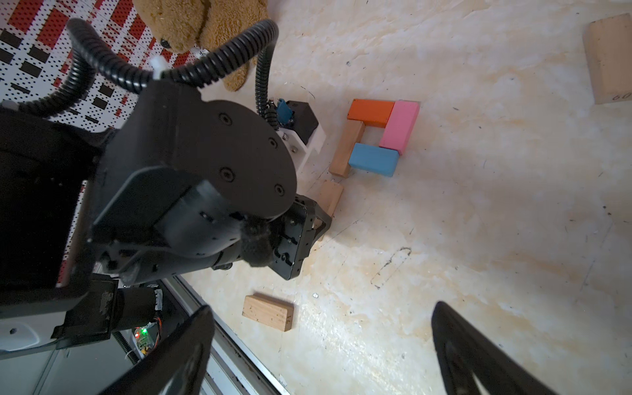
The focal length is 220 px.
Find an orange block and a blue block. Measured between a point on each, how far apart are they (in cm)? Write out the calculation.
Orange block: at (371, 112), depth ~ 29.6 cm
Blue block: at (374, 159), depth ~ 27.7 cm
Difference in the image plane ~ 6.2 cm
Depth difference = 29.6 - 27.7 = 1.9 cm
Total distance = sqrt(difference in the image plane**2 + depth difference**2) = sqrt(6.2**2 + 1.9**2) = 6.5 cm
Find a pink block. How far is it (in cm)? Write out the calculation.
Pixel: (400, 126)
Edge pixels: (391, 149), (409, 101)
Apparent size = sqrt((409 - 391)**2 + (149 - 101)**2) = 51 px
Real size ~ 6.1 cm
Depth = focal length * real size / apparent size = 220 * 6.1 / 51 = 26.3 cm
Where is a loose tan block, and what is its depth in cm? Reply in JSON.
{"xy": [268, 307], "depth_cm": 29.3}
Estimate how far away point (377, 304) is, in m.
0.245
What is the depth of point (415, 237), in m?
0.245
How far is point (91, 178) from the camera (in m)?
0.120
